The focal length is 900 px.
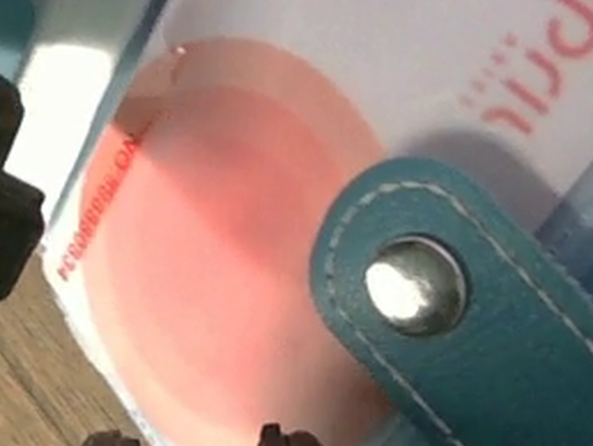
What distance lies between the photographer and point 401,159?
0.09 m

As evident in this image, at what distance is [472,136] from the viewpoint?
0.09 metres

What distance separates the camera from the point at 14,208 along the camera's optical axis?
9.0 centimetres

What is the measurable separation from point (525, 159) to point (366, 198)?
0.01 m

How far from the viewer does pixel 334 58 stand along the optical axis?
99 millimetres

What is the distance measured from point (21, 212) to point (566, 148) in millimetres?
54

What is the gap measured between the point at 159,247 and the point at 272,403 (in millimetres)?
25

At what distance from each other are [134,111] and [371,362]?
49 mm

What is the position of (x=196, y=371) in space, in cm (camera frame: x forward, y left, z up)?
(11.7, 1.3, -1.9)

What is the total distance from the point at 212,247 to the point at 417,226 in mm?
33

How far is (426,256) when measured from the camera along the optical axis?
86 millimetres

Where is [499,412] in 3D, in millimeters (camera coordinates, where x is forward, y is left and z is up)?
(86, -18, -17)

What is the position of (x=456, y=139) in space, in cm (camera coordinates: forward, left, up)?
(9.2, -1.6, 0.9)

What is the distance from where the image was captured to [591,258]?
0.285ft

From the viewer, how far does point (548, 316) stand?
82 mm

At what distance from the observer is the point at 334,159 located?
100 millimetres

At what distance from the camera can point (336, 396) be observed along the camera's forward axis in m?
0.10
